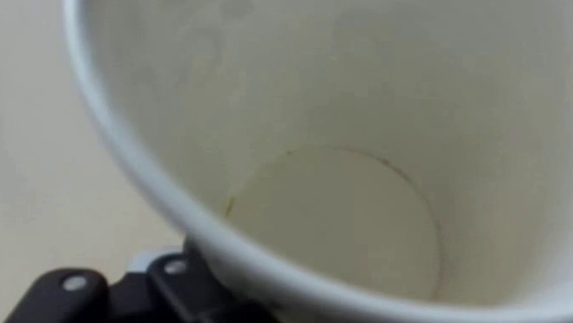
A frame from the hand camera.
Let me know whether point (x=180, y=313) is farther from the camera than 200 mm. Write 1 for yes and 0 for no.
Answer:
0
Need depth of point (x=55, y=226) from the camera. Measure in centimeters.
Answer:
22.3 cm
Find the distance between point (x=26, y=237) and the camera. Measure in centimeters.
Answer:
22.1 cm
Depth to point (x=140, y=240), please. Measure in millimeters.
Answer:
227 mm
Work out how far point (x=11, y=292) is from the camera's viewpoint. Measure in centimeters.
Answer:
21.4 cm
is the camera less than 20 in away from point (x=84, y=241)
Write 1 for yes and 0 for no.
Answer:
1
